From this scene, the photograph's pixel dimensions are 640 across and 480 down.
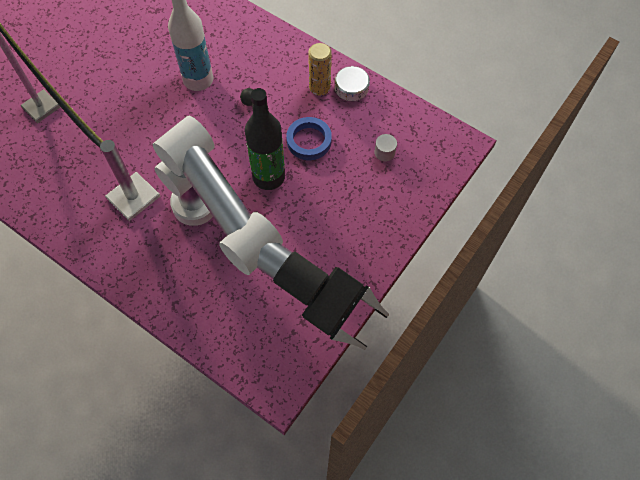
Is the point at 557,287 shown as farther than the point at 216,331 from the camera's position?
Yes

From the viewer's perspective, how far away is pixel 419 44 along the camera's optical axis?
8.944ft

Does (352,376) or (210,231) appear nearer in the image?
(210,231)

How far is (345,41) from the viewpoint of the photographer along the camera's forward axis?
2.731 m

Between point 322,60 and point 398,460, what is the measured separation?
3.942 feet

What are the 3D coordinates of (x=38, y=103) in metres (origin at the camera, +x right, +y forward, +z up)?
(-0.672, 1.612, 0.326)

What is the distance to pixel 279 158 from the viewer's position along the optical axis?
1.452 meters

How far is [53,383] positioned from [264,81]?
3.894ft

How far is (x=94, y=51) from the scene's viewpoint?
1.716 metres

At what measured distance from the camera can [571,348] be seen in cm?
218.4

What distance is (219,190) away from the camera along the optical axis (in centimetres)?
120.4

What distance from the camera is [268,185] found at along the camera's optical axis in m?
1.525

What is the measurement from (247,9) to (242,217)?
819 mm

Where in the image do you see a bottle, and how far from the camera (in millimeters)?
(264,144), 1376 millimeters

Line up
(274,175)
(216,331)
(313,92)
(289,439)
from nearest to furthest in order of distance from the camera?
(216,331)
(274,175)
(313,92)
(289,439)

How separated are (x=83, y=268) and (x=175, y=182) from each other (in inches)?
12.18

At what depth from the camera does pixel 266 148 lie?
139.0cm

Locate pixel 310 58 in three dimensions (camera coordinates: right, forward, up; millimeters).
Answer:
(-22, 1550, 416)
